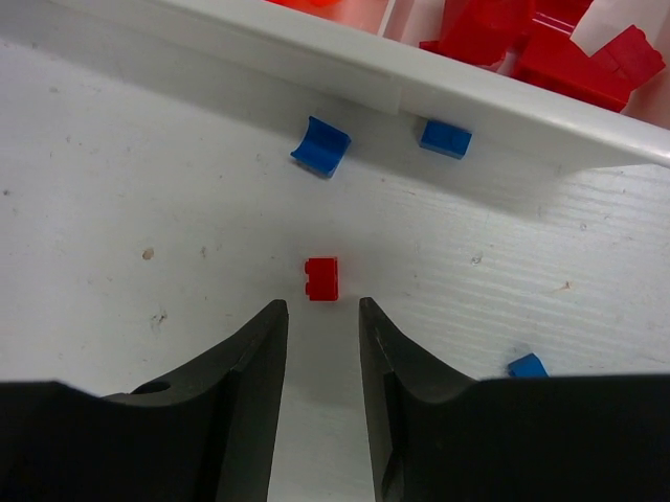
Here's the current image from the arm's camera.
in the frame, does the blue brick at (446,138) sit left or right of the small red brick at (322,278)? right
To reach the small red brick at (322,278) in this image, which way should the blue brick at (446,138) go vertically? down
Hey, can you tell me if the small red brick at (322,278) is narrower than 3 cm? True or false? True.
